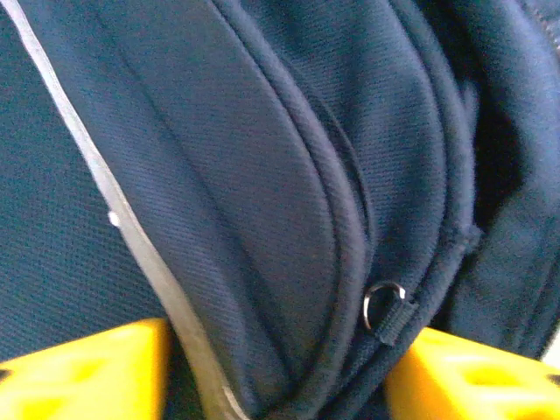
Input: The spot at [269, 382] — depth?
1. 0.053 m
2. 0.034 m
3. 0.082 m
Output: 3. 0.082 m
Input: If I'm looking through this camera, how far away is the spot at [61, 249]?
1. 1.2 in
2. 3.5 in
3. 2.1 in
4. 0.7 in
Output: 2. 3.5 in
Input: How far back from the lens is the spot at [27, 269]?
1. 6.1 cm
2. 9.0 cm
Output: 2. 9.0 cm
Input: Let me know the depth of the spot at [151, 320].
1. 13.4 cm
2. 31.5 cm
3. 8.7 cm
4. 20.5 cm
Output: 3. 8.7 cm
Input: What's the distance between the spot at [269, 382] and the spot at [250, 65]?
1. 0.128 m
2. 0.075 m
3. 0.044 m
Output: 2. 0.075 m
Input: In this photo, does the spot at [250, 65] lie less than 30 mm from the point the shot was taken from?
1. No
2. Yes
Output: 1. No
